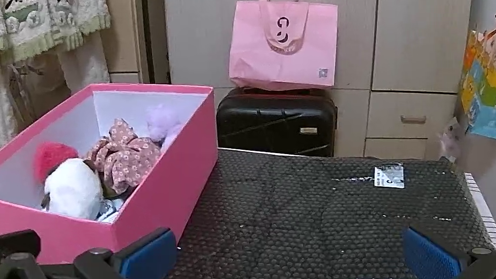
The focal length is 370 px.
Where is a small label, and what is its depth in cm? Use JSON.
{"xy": [388, 176], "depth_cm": 48.3}
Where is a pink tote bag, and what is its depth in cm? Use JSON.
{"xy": [281, 45], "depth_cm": 105.9}
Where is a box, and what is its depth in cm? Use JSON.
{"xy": [65, 230], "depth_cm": 23.9}
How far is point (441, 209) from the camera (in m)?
0.423
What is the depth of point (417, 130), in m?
1.333
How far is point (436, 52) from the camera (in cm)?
118.4
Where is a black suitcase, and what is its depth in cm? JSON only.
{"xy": [276, 119], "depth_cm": 105.6}
